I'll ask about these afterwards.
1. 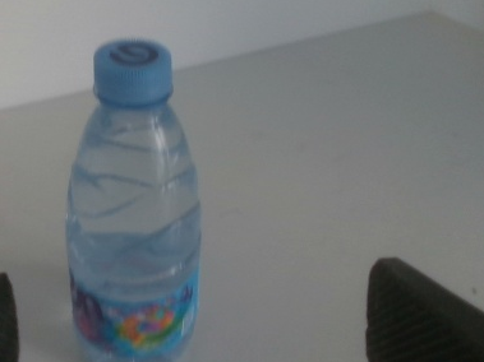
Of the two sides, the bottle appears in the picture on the left.
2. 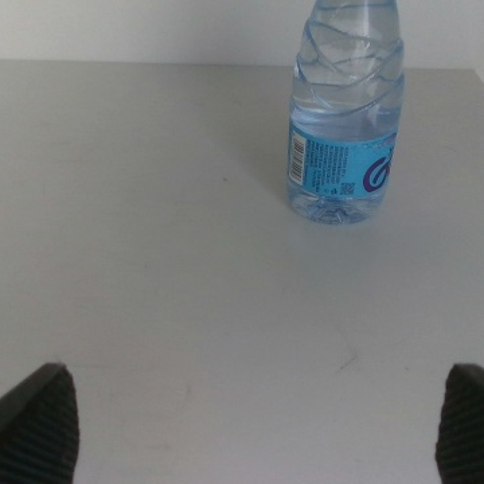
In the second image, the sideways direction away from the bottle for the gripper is left.
